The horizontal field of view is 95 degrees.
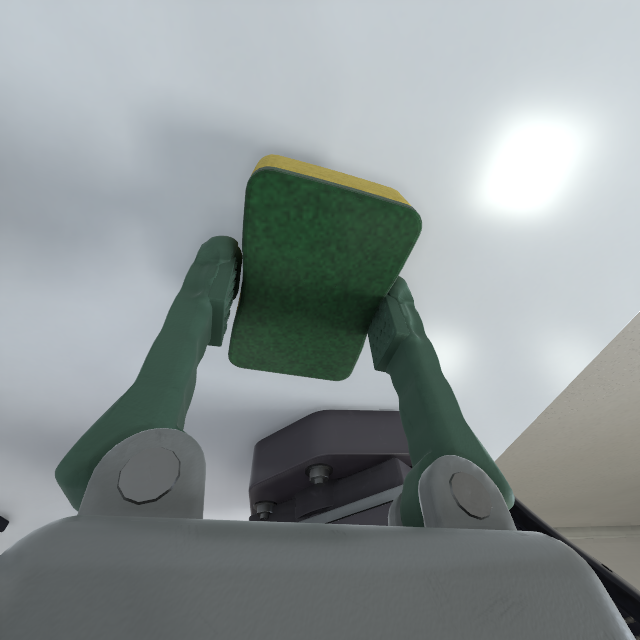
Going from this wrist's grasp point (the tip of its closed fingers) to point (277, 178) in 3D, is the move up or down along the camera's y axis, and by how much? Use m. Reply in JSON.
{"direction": "up", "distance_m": 0.030}

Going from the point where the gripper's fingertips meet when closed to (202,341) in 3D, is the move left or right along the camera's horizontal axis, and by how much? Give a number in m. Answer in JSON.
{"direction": "left", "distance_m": 0.030}

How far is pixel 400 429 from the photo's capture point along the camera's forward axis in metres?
0.28

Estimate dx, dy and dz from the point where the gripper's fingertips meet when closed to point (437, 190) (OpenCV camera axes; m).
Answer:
(0.072, -0.057, 0.030)

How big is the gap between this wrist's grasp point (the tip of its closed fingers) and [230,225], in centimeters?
7.1

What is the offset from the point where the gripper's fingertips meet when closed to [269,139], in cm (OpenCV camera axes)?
(-1.9, -7.4, 1.1)

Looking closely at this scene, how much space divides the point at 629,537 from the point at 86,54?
503.9 centimetres

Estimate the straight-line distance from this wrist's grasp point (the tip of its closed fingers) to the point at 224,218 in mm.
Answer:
74

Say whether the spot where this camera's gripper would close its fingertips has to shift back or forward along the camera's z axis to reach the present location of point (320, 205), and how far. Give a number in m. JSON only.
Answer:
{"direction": "back", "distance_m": 0.035}

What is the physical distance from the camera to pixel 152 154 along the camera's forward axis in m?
0.15

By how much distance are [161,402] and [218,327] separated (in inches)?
1.58

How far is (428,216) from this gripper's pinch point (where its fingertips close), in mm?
93

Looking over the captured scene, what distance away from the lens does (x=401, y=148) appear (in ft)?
0.50

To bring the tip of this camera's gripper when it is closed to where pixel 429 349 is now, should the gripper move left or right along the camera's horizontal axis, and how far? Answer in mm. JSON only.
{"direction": "right", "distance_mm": 45}

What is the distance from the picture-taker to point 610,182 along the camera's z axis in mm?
167

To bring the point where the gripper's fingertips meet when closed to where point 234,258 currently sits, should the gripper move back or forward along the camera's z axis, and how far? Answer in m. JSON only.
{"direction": "back", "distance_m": 0.019}

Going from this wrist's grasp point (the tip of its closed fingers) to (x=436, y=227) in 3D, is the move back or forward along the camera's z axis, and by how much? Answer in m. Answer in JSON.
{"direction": "forward", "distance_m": 0.044}

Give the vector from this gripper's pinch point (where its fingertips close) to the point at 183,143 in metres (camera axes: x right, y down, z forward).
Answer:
(-0.062, -0.072, 0.010)

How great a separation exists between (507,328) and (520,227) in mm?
87

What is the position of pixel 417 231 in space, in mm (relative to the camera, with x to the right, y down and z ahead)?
(36, -33, 107)
